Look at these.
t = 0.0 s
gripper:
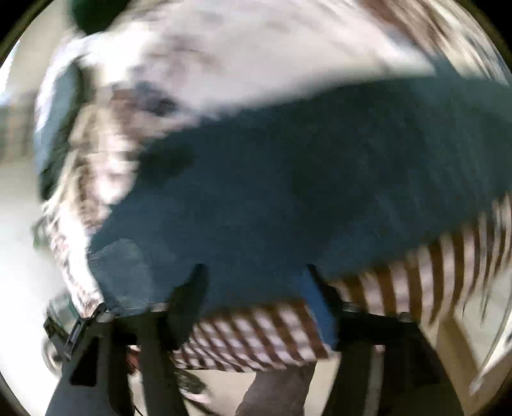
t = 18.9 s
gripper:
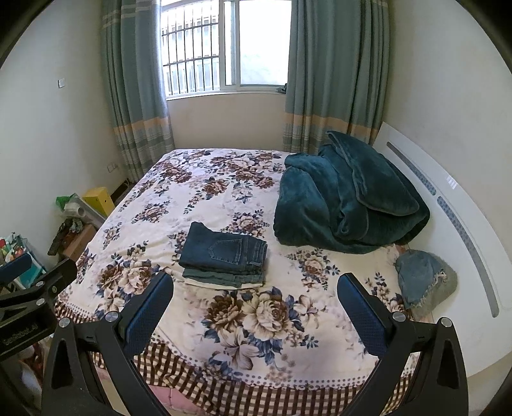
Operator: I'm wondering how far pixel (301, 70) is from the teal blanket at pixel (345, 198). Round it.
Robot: 110cm
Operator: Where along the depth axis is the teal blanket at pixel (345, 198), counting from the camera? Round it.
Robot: 82cm
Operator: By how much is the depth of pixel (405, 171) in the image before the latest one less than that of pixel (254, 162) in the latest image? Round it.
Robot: 129cm
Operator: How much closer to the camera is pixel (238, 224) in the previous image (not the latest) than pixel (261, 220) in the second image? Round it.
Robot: 80cm
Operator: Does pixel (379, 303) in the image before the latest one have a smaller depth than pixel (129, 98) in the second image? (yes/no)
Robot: Yes
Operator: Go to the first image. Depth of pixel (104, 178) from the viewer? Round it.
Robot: 27cm
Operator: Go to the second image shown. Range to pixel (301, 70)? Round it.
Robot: 119cm
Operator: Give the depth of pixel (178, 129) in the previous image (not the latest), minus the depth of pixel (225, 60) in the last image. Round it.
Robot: -119cm
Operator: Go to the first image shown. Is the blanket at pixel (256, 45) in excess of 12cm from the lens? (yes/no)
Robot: Yes
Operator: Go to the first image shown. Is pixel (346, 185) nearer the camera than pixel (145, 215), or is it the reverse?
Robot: Pixel (346, 185)
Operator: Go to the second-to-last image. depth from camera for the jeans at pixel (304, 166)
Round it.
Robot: 17cm
